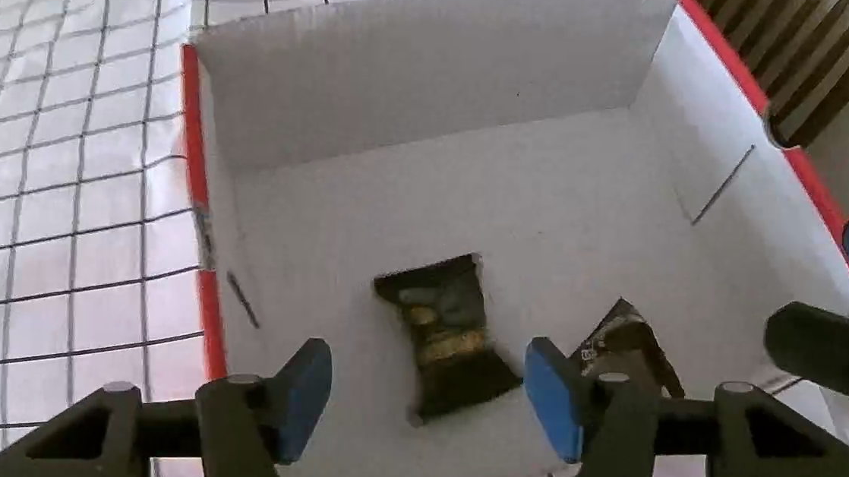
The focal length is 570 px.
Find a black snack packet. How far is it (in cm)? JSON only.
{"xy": [441, 300], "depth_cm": 26.7}
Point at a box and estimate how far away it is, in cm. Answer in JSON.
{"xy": [576, 135], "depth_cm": 36.3}
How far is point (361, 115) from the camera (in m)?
0.32
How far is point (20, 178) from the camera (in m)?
0.31
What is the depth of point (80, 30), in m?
0.38
